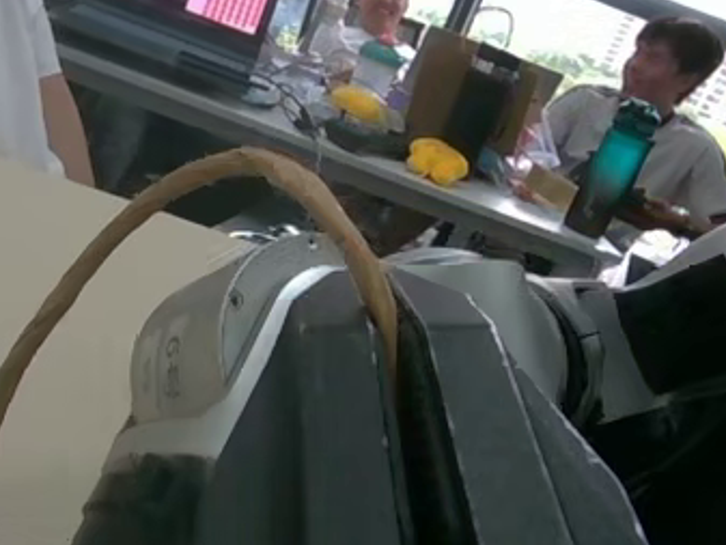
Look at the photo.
1. What's the camera depth reading for the surface at (x=449, y=395), in meters?
Approximately 0.071 m
2. From where this photo was taken, how far away is the surface at (x=690, y=390), in meters?
Approximately 0.325 m
3. What's the camera depth reading for the surface at (x=259, y=259), in meters?
Approximately 0.181 m
4. How do the surface at (x=524, y=289) and the surface at (x=462, y=347) compare, which is closer to the camera?
The surface at (x=462, y=347)
5. For this image, determine the depth of the surface at (x=662, y=358). Measure in meters.
Approximately 0.325 m
6. What's the distance from my viewpoint to the surface at (x=559, y=350), in meters?
Approximately 0.297 m
